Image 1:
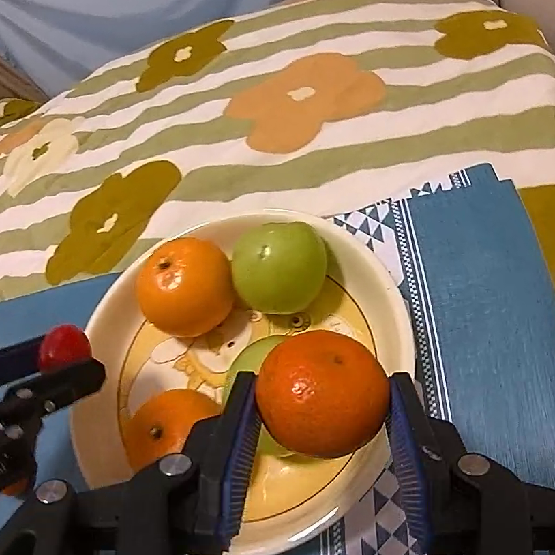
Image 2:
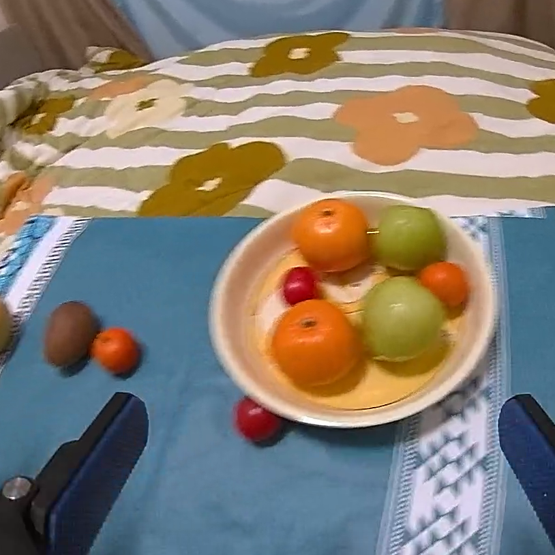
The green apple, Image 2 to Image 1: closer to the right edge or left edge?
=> left edge
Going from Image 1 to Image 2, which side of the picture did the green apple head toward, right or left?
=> right
